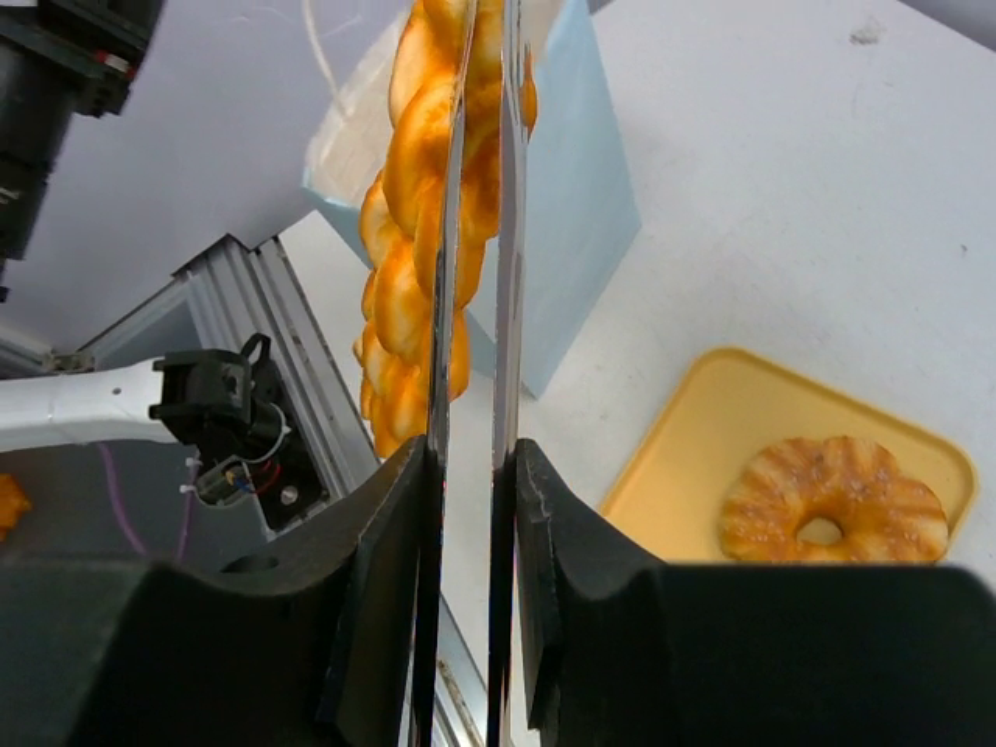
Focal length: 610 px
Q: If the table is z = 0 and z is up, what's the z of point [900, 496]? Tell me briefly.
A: Measured up from the table, point [900, 496] is at 40 mm.
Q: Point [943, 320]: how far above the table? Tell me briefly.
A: Relative to the table, the height of point [943, 320] is 0 mm.
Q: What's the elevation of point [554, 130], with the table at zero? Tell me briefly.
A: Point [554, 130] is 222 mm above the table.
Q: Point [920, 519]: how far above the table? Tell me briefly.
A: Measured up from the table, point [920, 519] is at 40 mm.
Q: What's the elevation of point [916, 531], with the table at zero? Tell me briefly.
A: Point [916, 531] is 42 mm above the table.
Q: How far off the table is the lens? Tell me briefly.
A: The camera is 518 mm above the table.
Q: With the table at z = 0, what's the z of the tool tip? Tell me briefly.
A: The fingertips are 384 mm off the table.
